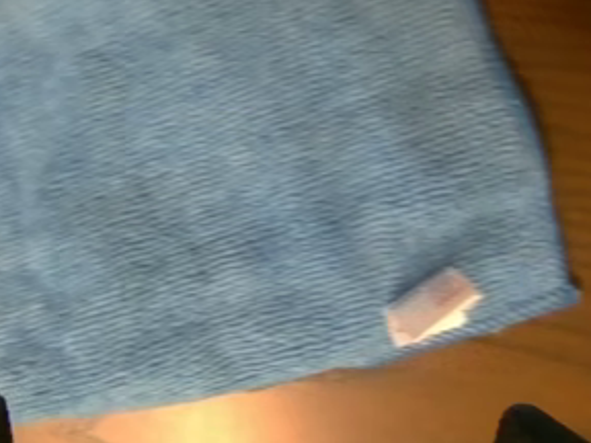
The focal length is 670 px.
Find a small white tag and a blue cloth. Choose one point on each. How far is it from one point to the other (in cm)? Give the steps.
Small white tag: pixel (436, 304), depth ≈ 19.2 cm
Blue cloth: pixel (62, 107), depth ≈ 20.6 cm
Difference across the image ≈ 12.6 cm
Depth difference = 20.6 − 19.2 = 1.4 cm
Total distance = √(difference across the image² + depth difference²) = √(12.6² + 1.4²) = 12.7 cm
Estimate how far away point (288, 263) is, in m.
0.20
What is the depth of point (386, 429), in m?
0.20
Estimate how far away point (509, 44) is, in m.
0.18
